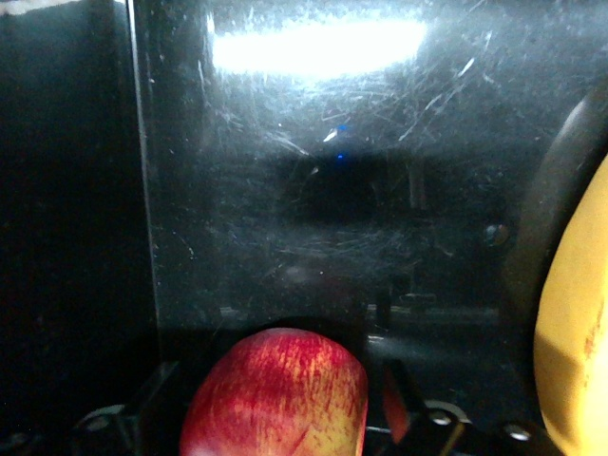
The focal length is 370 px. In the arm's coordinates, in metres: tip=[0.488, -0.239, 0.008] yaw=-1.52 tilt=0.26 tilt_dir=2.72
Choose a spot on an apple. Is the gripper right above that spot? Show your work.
Apple: pixel (277, 391)
Where the gripper would land: (288, 352)
Gap right in the picture ≈ 0.004 m
Gap up in the picture ≈ 0.016 m (measured in the arm's xy plane; from this camera angle, the point appears below the landing spot)
Picture right, in the arm's axes = (cos(yaw), sin(yaw)) = (cos(-1.52), sin(-1.52)) = (0.051, -0.999)
Picture up, in the arm's axes = (-sin(yaw), cos(yaw)) = (0.999, 0.051)
Move = gap right * picture right + gap up * picture up = 0.004 * (0.051, -0.999) + 0.016 * (0.999, 0.051) = (0.016, -0.003) m
Goal = tip + move = (0.488, -0.239) + (0.016, -0.003) = (0.504, -0.242) m
Distance to move = sqrt(0.016^2 + (-0.003)^2) = 0.016 m
Lined up (within 0.02 m)? 0.016 < 0.02, so yes
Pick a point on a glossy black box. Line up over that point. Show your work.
Glossy black box: pixel (313, 190)
Where the gripper would land: (288, 352)
Gap right in the picture ≈ 0.013 m
Gap up in the picture ≈ 0.079 m
Picture right, in the arm's axes = (cos(yaw), sin(yaw)) = (cos(-1.52), sin(-1.52)) = (0.051, -0.999)
Picture up, in the arm's axes = (-sin(yaw), cos(yaw)) = (0.999, 0.051)
Move = gap right * picture right + gap up * picture up = 0.013 * (0.051, -0.999) + 0.079 * (0.999, 0.051) = (0.080, -0.009) m
Goal = tip + move = (0.488, -0.239) + (0.080, -0.009) = (0.568, -0.248) m
Distance to move = sqrt(0.080^2 + (-0.009)^2) = 0.081 m
Already lined up (within 0.02 m)? 0.081 >= 0.02, so no
